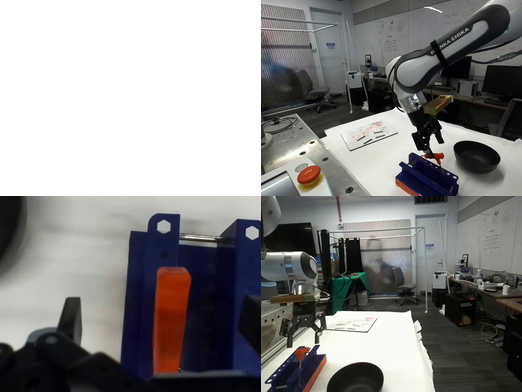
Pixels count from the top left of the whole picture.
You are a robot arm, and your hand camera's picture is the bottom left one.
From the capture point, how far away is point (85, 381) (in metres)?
0.084

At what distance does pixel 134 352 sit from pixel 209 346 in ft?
0.226

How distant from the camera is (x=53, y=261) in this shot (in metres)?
0.302

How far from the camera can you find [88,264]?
30.1 centimetres

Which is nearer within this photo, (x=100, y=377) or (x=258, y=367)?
(x=100, y=377)

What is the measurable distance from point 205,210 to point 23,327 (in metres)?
0.224

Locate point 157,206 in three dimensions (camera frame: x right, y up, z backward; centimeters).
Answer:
(2.8, 9.4, -31.3)

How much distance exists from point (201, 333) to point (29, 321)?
0.548 ft

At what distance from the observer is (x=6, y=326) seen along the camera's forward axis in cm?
28.9

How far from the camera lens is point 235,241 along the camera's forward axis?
9.21 inches

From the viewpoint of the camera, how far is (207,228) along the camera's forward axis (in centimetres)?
30.6

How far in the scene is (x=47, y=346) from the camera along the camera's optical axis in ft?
0.345

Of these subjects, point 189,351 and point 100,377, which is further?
point 189,351

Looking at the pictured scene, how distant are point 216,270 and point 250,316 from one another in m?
0.121

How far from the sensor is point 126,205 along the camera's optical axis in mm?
314

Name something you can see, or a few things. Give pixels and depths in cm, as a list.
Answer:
- blue rack (252, 277): 22.8 cm

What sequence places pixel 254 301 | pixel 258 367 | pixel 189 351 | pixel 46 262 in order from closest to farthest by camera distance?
pixel 254 301, pixel 258 367, pixel 189 351, pixel 46 262

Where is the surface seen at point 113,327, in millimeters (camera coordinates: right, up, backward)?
(-17, -33, -288)
